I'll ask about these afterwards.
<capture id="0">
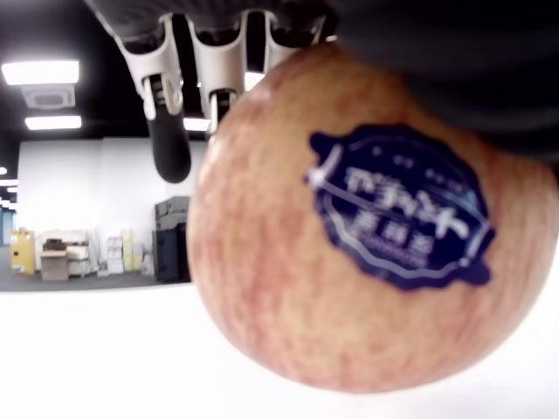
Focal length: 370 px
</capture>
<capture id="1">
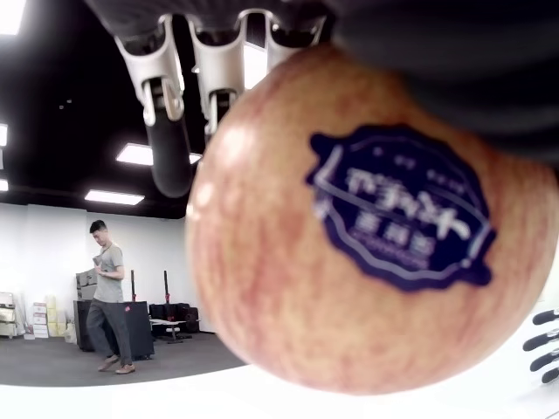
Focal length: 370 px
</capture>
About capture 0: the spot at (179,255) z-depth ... 5.35 meters
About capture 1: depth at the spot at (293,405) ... 0.41 meters
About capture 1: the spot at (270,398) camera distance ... 0.44 meters
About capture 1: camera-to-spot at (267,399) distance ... 0.44 meters
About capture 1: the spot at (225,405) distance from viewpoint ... 0.42 meters
